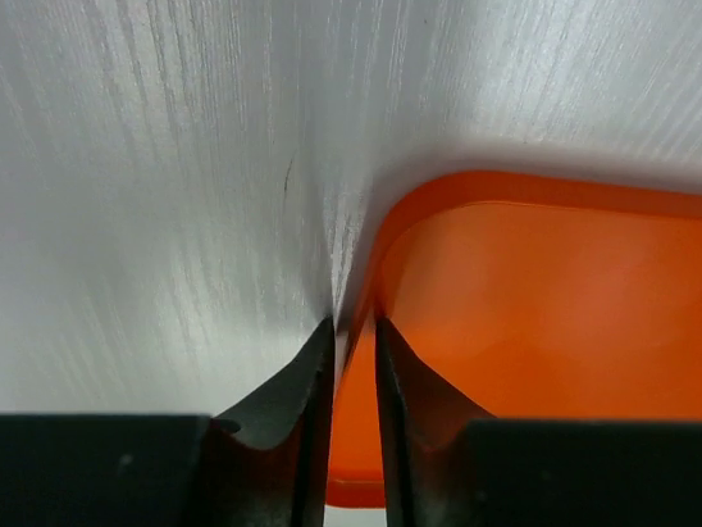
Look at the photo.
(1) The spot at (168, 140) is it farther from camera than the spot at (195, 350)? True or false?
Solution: false
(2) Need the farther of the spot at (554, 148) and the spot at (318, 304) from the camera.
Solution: the spot at (318, 304)
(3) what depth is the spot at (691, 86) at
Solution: 9.7 centimeters
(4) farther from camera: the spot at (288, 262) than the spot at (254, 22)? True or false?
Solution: true
